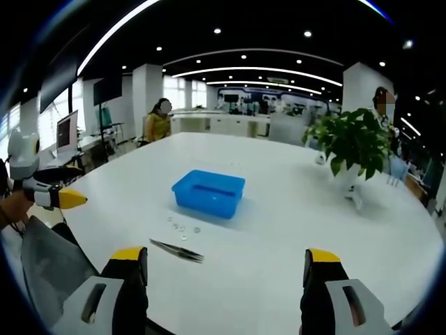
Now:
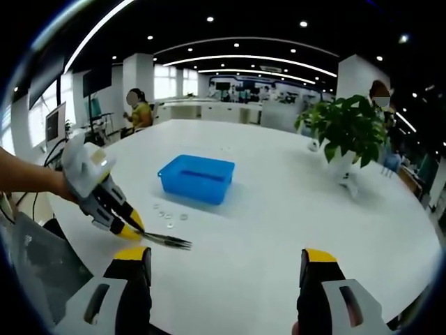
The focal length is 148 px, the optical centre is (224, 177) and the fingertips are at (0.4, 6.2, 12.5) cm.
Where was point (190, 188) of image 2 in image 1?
[203, 203]
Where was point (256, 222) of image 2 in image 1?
[264, 235]
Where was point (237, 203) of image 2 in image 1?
[248, 217]
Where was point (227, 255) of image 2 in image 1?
[237, 266]
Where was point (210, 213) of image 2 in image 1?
[222, 227]
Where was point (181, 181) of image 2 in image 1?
[194, 196]
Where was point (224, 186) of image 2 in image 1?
[234, 201]
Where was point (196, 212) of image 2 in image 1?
[208, 225]
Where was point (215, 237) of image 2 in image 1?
[226, 250]
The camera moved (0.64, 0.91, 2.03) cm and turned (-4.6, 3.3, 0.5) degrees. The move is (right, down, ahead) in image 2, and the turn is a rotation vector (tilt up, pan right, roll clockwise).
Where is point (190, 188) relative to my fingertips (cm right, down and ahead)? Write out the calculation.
Match in image 1: (203, 203)
Lens distortion: small
Without the rotation = (203, 203) rotated by (4.6, -3.3, -0.5) degrees = (195, 191)
Shift in x = 195 - 190 = 5 px, too small to triangulate
Depth ≈ 32.2 cm
Right of the camera ≈ -7.6 cm
Down from the camera ≈ 2.5 cm
From the fingertips = (right, down, depth) - fingertips = (-7.6, 2.5, 32.2) - (0.4, 6.2, 12.5) = (-8.0, -3.7, 19.7) cm
Would closing now pinch that exact spot? no
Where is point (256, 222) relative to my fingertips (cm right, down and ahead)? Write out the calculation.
Match in image 1: (264, 235)
Lens distortion: small
Without the rotation = (264, 235) rotated by (4.6, -3.3, -0.5) degrees = (254, 221)
Shift in x = 254 - 256 = -2 px, too small to triangulate
Depth ≈ 28.8 cm
Right of the camera ≈ 6.4 cm
Down from the camera ≈ 9.1 cm
From the fingertips = (right, down, depth) - fingertips = (6.4, 9.1, 28.8) - (0.4, 6.2, 12.5) = (6.0, 2.9, 16.3) cm
Would closing now pinch that exact spot? no
